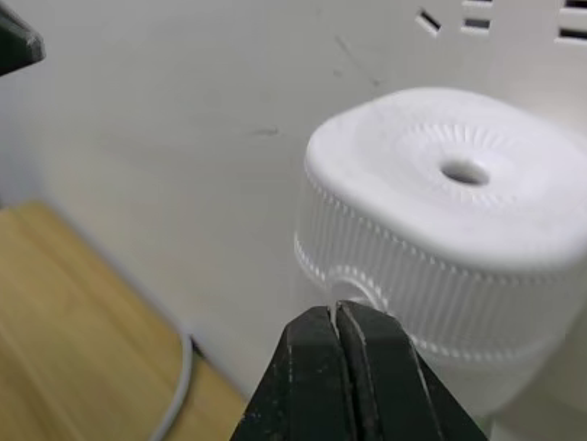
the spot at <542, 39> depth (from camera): 0.142 metres.
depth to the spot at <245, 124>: 0.289 metres.
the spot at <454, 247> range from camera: 0.094 metres.
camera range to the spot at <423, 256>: 0.097 metres.
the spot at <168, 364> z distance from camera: 0.418 metres.
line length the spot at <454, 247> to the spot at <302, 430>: 0.045 metres.
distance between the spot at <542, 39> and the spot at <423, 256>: 0.078 metres.
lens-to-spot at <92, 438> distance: 0.358 metres.
